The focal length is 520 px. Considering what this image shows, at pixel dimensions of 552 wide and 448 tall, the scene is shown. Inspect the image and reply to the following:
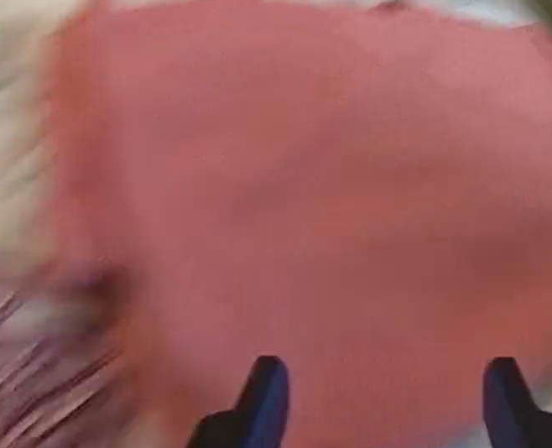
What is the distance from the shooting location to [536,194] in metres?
0.242

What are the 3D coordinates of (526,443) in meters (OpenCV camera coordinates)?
(0.043, 0.039, 0.078)

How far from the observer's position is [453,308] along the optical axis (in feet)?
0.619

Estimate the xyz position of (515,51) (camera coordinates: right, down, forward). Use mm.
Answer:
(178, -137, 353)

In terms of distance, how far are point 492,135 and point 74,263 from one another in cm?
21.9

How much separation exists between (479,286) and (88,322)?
0.149 m

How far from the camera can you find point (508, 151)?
0.259m

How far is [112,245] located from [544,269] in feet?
0.599

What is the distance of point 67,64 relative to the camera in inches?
9.04

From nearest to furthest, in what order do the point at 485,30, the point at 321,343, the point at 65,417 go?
the point at 65,417
the point at 321,343
the point at 485,30

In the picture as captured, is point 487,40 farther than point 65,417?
Yes

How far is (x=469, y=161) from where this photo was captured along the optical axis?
245 millimetres

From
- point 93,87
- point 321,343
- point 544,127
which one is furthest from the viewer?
point 544,127

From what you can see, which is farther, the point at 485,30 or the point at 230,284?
the point at 485,30

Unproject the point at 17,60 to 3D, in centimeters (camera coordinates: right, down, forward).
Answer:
(-13.3, -8.0, 22.7)

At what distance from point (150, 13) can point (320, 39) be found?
0.099 m

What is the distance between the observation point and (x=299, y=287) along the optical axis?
0.182 meters

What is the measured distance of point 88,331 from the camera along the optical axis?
151 millimetres

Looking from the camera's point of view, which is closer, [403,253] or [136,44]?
[403,253]

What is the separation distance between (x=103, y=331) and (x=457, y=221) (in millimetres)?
153

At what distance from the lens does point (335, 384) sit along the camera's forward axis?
0.159 m

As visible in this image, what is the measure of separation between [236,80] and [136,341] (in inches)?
5.48

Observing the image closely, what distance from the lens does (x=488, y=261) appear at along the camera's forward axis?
208mm
